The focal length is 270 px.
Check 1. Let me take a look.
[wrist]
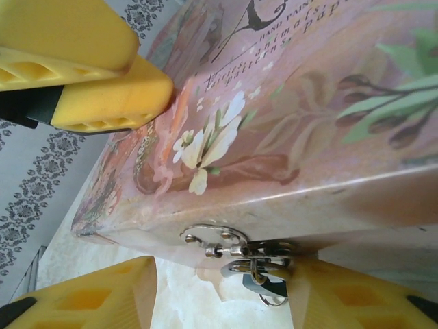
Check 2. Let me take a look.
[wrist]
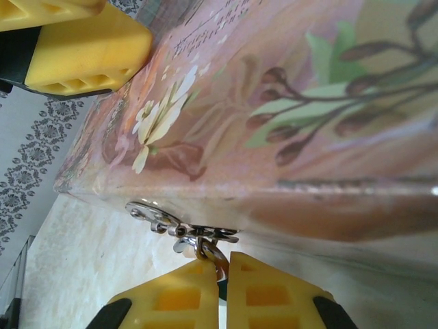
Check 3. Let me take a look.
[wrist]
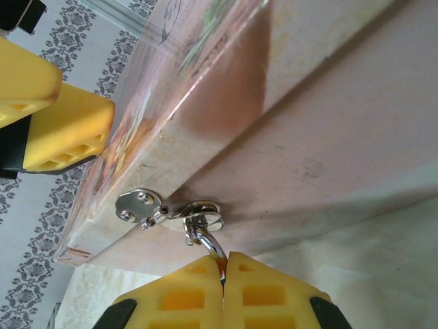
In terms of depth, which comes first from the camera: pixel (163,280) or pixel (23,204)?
pixel (163,280)
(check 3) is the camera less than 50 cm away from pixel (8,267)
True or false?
False
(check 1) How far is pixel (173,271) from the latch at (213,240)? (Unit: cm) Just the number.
14.7
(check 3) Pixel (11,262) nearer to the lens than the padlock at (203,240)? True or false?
False
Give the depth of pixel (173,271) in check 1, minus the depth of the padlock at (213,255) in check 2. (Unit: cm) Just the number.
12.1
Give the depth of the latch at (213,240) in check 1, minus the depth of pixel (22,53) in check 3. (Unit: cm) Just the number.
-2.3
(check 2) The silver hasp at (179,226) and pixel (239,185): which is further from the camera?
silver hasp at (179,226)
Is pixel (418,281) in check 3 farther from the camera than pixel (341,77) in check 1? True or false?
True
